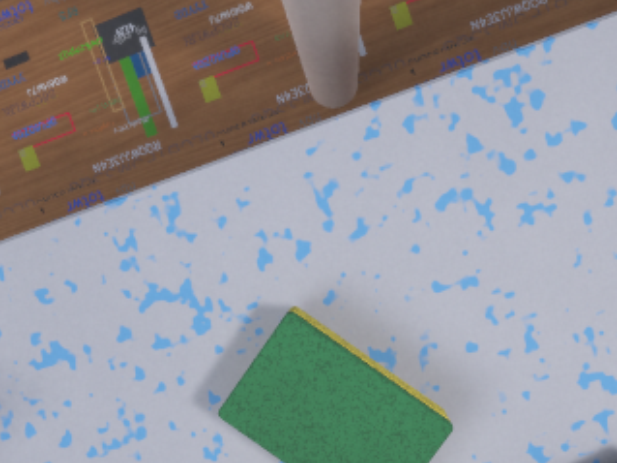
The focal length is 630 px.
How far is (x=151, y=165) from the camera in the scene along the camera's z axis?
47.97 inches

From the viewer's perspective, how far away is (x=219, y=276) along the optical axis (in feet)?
0.960

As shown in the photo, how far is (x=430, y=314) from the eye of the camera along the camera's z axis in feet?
0.937

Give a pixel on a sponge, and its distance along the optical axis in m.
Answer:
(337, 417), 0.264 m

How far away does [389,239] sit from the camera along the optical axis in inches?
11.30

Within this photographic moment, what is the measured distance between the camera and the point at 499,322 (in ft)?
0.930

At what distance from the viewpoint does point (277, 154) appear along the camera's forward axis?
0.953ft

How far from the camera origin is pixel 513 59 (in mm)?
283

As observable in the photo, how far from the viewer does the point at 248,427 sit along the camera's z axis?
267 mm
